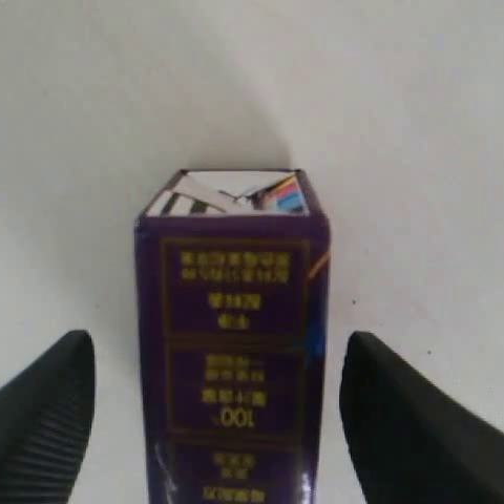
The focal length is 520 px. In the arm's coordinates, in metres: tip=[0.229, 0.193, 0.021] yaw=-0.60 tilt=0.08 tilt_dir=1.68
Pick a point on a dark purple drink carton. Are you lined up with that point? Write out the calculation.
Dark purple drink carton: pixel (235, 348)
Going straight down, the gripper lands at: (221, 367)
Gap right in the picture ≈ 0.002 m
Gap up in the picture ≈ 0.020 m
Picture right, in the arm's axes = (cos(yaw), sin(yaw)) = (cos(-0.60), sin(-0.60)) = (0.825, -0.565)
Picture up, in the arm's axes = (-sin(yaw), cos(yaw)) = (0.565, 0.825)
Move = gap right × picture right + gap up × picture up = 0.002 × (0.825, -0.565) + 0.020 × (0.565, 0.825) = (0.013, 0.015) m
Goal = tip + move = (0.229, 0.193) + (0.013, 0.015) = (0.242, 0.208) m
Length of the move = √(0.013² + 0.015²) = 0.01985 m
Lined up (within 0.02 m)? 0.01985 < 0.02, so yes
